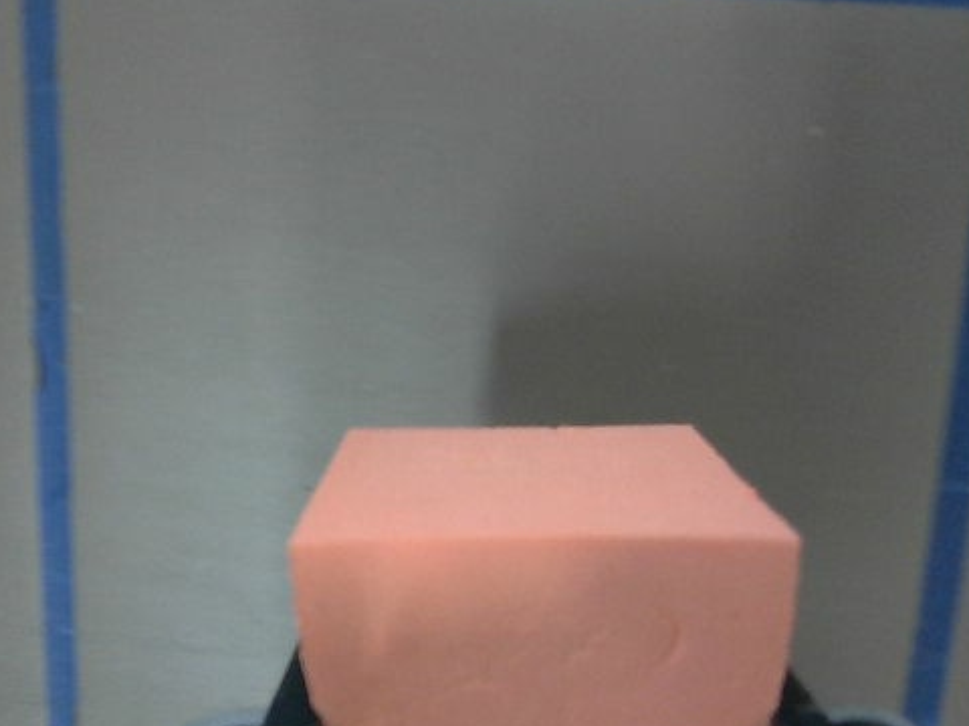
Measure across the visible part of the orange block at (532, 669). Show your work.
Physical size: about 6.1 cm
Edges: (305, 669), (784, 669)
Size in pixels = 784 - 305 = 479 px
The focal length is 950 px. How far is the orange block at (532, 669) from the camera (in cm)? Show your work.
Depth = focal length * physical size / size in pixels = 950 * 6.1 / 479 = 12.1 cm
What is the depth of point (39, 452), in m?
0.27
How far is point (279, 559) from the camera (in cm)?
26.5
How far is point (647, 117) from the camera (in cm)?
23.2
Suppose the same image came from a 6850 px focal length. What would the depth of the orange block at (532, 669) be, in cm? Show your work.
Depth = focal length * physical size / size in pixels = 6850 * 6.1 / 479 = 87.2 cm
